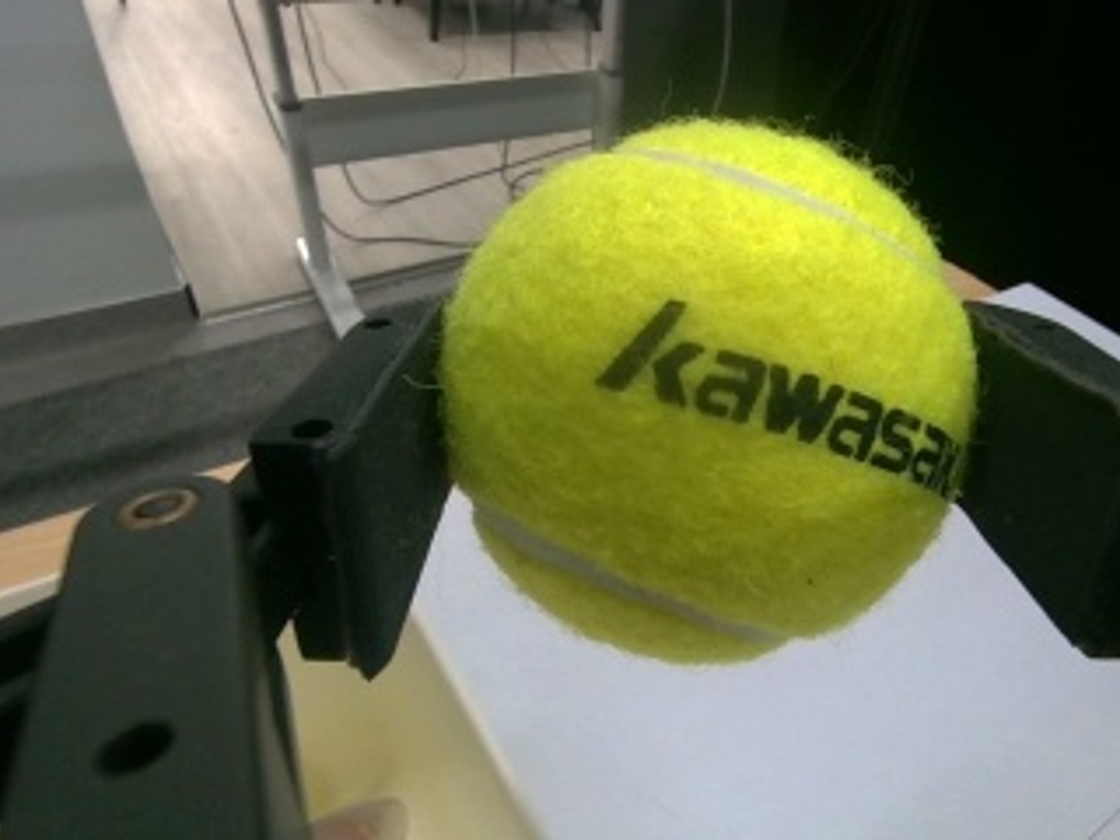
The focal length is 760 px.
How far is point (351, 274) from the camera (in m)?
1.83
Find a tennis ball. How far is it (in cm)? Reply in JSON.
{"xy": [708, 355], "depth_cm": 6.3}
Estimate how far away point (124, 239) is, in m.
1.44
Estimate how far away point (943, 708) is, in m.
0.35
